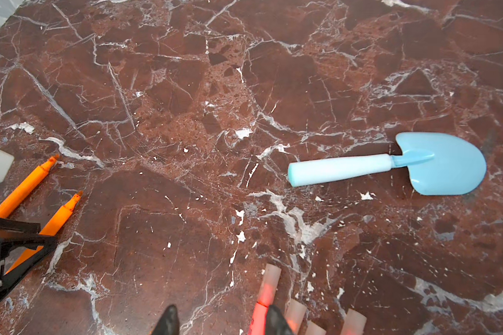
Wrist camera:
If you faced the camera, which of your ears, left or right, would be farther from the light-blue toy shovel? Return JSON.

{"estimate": "right"}

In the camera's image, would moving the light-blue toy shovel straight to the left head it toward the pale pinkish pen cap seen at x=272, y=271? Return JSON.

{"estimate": "yes"}

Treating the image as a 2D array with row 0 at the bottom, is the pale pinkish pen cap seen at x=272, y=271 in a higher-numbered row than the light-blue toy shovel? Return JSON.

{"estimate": "no"}

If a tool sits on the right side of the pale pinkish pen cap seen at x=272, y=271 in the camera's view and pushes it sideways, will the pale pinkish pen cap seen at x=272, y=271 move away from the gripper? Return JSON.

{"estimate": "no"}

